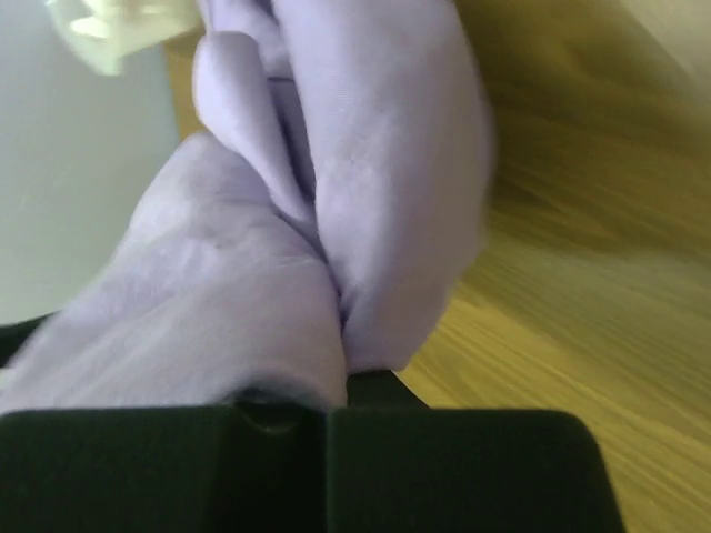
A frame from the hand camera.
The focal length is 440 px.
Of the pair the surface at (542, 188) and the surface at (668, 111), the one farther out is the surface at (542, 188).
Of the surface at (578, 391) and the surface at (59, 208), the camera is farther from the surface at (59, 208).
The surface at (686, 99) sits 17.4 centimetres from the camera.
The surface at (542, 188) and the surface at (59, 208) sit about 66.9 centimetres from each other.
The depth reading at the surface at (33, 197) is 60.3 centimetres.
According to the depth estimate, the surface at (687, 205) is 18.5 centimetres from the camera.
